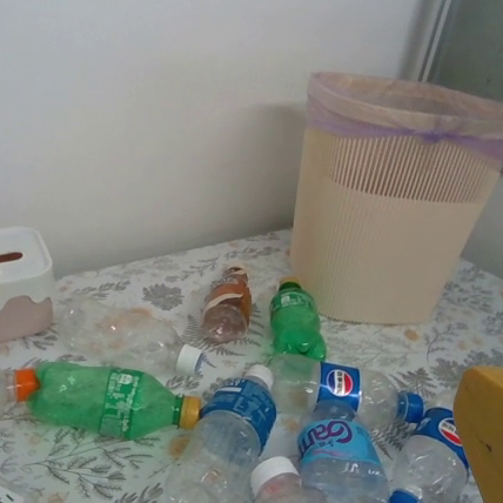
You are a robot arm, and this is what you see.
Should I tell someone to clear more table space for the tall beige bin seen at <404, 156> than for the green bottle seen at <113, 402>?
yes
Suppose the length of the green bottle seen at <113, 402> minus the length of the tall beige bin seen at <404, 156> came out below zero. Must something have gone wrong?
no
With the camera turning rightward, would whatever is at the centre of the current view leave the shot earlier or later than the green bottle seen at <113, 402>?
later
